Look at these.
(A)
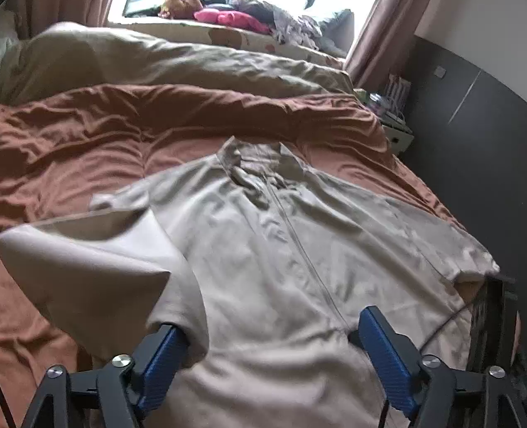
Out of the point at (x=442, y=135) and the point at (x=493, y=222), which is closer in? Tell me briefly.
Should be the point at (x=493, y=222).

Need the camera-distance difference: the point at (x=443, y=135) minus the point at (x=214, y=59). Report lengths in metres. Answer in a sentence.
The point at (x=443, y=135) is farther by 0.56 meters.

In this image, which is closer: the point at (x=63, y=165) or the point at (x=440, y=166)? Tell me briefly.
The point at (x=63, y=165), by the look of it.

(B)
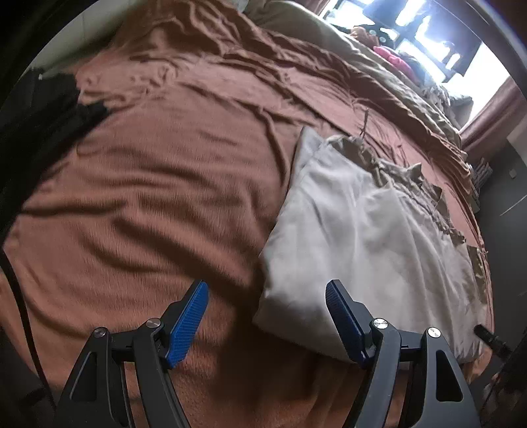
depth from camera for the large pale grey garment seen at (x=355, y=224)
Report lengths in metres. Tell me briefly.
Roughly 0.20 meters from the viewpoint.

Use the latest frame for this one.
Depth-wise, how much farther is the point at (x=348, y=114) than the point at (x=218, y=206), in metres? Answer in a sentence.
The point at (x=348, y=114) sits 0.24 meters further back.

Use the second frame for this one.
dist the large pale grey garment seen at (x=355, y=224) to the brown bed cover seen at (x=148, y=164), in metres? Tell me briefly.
0.22 meters

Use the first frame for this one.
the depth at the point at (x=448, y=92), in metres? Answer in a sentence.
The point at (x=448, y=92) sits about 1.25 meters away.

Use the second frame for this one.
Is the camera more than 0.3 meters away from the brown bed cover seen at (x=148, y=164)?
No

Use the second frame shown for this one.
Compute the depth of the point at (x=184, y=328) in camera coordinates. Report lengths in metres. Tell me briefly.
Somewhere near 0.08 meters.

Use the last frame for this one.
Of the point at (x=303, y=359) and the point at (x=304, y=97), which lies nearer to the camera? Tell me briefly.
Going with the point at (x=303, y=359).

